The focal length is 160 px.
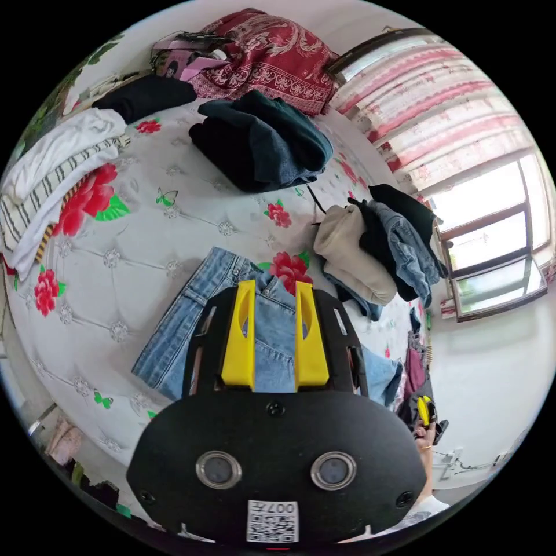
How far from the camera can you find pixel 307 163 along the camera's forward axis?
0.26 meters

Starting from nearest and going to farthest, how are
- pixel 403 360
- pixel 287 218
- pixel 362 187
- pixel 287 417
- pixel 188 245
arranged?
pixel 287 417, pixel 188 245, pixel 287 218, pixel 403 360, pixel 362 187

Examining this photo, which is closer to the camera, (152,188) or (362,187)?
(152,188)

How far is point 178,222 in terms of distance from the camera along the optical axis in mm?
255

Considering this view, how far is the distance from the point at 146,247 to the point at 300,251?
34.8 centimetres

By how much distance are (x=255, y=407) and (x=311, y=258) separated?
0.42 metres

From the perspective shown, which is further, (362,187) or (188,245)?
(362,187)

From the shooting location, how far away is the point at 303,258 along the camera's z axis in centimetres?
42.0

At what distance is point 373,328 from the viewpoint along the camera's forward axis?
0.57 m

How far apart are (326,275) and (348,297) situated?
111 millimetres

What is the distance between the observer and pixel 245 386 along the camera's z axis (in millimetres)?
60

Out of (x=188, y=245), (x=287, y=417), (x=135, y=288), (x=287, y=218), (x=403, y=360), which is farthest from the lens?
(x=403, y=360)

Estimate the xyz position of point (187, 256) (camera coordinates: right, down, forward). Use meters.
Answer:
(-0.160, -0.047, 0.256)

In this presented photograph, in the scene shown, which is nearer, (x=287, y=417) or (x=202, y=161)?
(x=287, y=417)

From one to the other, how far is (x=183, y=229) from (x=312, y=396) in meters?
0.31

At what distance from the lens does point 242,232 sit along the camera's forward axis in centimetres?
33.2

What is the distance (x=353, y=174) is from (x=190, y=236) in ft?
3.76

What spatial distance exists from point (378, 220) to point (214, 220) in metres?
0.38

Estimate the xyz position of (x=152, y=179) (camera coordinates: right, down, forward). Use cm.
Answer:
(-25.9, -21.1, 22.9)

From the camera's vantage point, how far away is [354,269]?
0.36m

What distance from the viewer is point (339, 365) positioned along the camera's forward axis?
6.6cm

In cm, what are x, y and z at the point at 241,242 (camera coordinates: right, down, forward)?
(-8.0, -8.3, 32.5)

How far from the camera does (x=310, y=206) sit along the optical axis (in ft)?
1.65
